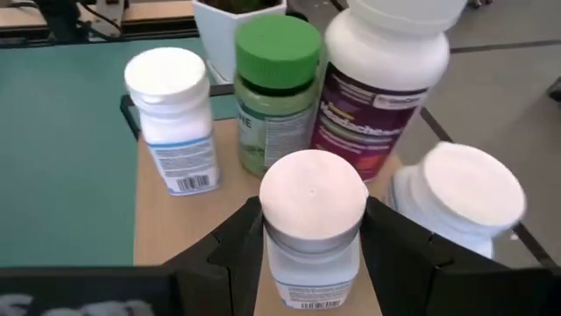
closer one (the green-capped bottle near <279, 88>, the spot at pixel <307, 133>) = The green-capped bottle near <279, 88>
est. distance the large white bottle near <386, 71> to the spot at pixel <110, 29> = 577mm
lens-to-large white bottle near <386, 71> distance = 130mm
